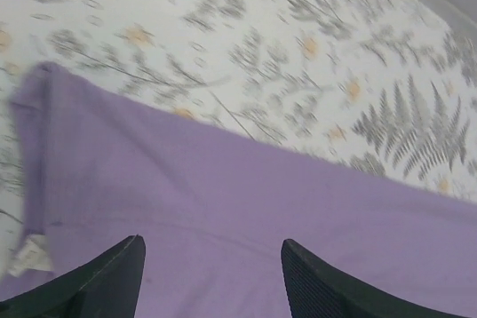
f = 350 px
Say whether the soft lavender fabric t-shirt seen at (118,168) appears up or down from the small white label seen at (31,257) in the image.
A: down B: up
B
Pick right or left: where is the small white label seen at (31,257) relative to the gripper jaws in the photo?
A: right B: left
B
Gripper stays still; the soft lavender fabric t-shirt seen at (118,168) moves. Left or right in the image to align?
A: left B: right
B
